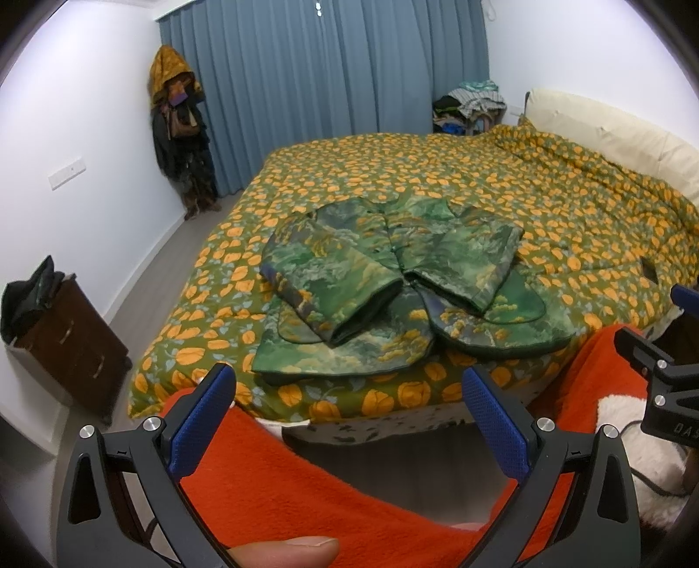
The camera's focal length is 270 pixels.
**The spot at (552, 449) or the spot at (410, 406): which one is nearer the camera?**
spot at (552, 449)

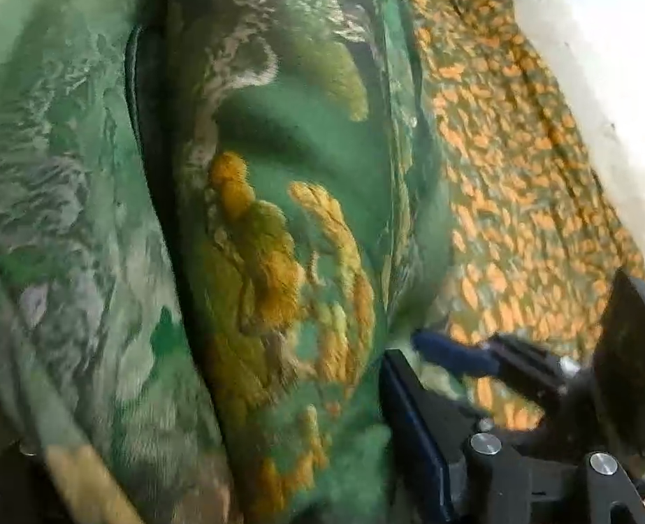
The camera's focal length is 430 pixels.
**The spot at (428, 432) or the spot at (609, 219): which one is nearer the camera?**
spot at (428, 432)

